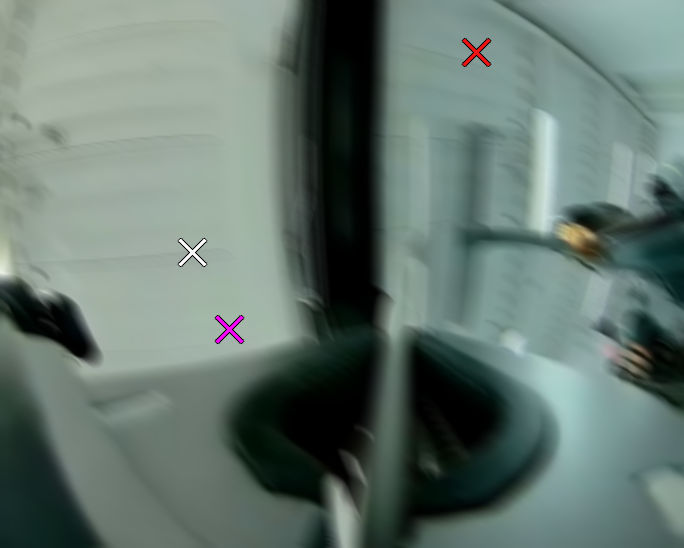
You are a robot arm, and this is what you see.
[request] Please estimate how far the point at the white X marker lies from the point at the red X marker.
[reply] 2.57 metres
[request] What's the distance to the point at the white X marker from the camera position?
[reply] 1.50 metres
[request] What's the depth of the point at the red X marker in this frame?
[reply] 1.26 metres
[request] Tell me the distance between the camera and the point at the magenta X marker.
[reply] 1.76 metres
